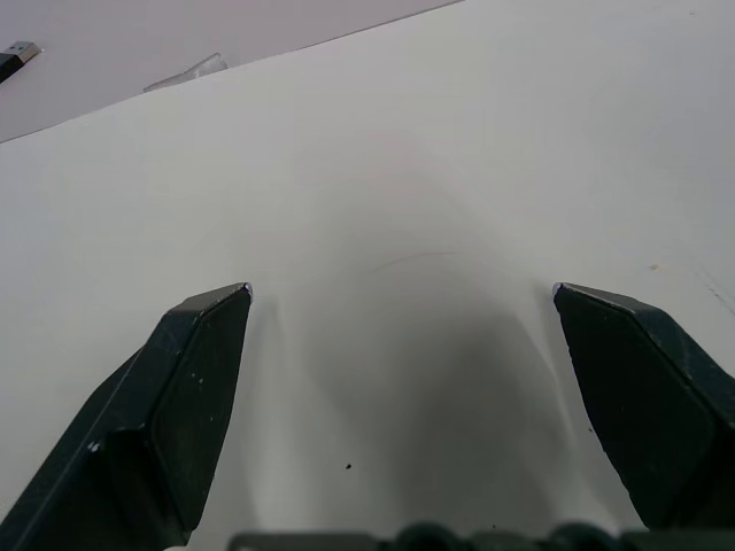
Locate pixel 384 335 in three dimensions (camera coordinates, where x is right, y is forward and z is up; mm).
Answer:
(4, 111, -14)

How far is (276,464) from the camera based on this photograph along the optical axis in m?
0.096

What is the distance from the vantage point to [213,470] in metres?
0.076

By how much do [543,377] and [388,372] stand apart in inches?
1.36

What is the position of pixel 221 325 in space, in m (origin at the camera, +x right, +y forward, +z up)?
(-0.026, 0.081, -0.009)

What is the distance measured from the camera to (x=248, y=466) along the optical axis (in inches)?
3.78

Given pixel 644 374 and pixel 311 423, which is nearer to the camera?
pixel 644 374

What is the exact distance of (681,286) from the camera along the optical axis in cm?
11.2

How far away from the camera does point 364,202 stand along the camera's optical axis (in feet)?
0.448

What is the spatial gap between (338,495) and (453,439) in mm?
26

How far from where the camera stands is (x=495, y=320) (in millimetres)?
110

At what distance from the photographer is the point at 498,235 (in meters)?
0.125

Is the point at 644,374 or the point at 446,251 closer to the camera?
the point at 644,374

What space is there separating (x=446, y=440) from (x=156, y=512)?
0.056 m

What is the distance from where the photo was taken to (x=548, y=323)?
10.9 cm

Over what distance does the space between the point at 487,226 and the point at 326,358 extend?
0.190ft

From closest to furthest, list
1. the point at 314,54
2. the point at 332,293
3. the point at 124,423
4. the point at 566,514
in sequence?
the point at 124,423, the point at 566,514, the point at 332,293, the point at 314,54

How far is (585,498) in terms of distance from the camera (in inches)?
3.42

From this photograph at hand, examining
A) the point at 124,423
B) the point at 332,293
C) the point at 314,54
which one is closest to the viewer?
the point at 124,423

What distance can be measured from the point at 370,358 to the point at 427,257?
0.109 feet

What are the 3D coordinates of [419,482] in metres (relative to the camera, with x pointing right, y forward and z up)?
(0.011, 0.090, -0.041)

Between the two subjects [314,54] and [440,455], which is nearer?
[440,455]
